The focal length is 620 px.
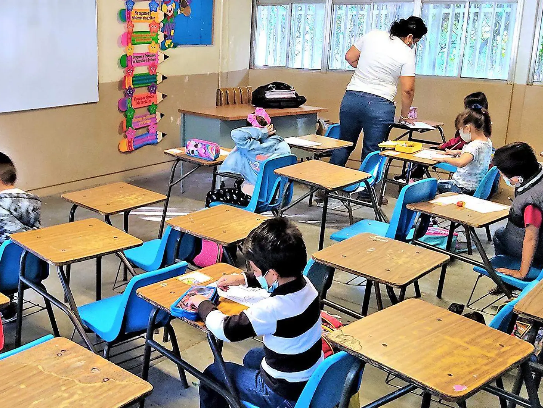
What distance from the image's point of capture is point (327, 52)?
24.5ft

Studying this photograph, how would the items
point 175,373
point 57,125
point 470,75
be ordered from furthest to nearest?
point 470,75 > point 57,125 > point 175,373

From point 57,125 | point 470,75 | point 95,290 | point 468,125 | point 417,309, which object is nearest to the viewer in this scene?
point 417,309

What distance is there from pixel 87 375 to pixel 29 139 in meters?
4.32

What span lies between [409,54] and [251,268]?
3664 millimetres

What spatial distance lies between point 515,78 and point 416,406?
475 cm

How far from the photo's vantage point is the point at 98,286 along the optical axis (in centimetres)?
309

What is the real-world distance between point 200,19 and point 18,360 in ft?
19.4

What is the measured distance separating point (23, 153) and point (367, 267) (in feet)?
12.9

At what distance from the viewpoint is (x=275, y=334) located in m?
1.95

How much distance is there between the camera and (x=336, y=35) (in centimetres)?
743

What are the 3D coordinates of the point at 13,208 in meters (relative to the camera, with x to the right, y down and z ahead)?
(-1.25, 0.02, 2.98)

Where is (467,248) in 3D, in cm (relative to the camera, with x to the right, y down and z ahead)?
(141, 32, 449)

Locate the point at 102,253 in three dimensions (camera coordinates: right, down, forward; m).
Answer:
(-0.71, 0.21, 2.60)

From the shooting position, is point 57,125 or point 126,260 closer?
point 126,260

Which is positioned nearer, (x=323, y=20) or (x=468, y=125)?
(x=468, y=125)

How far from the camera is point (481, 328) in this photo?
2031 millimetres

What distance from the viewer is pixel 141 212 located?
17.3 ft

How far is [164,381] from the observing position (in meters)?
2.80

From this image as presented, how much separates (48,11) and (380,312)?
178 inches

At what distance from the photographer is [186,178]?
638 cm

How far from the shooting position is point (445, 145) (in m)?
5.42

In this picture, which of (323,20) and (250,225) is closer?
(250,225)
